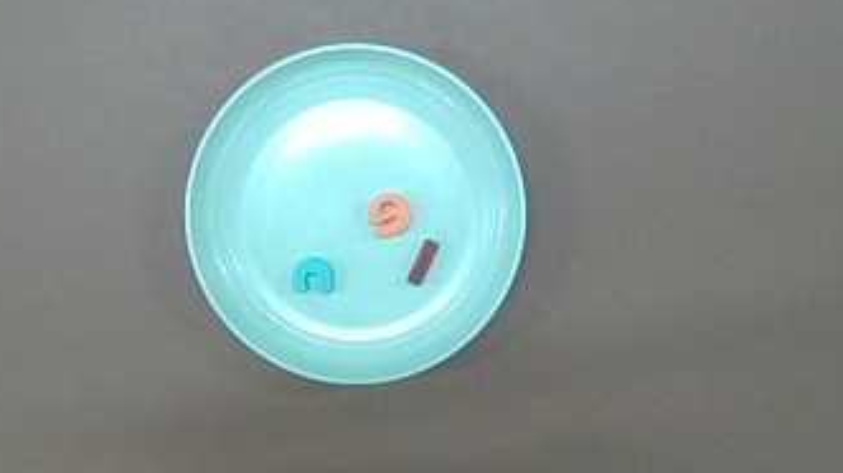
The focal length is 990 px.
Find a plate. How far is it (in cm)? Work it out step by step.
Position in the image: (354, 186)
Edge pixels: (186, 213), (524, 213)
Size in pixels = 524 − 186 = 338 px
True size ≈ 19.7 cm
Depth = focal length × true size / size in pixels = 990 × 19.7 / 338 = 57.7 cm
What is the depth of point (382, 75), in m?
0.573
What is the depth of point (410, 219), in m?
0.588
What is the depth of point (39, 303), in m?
0.608
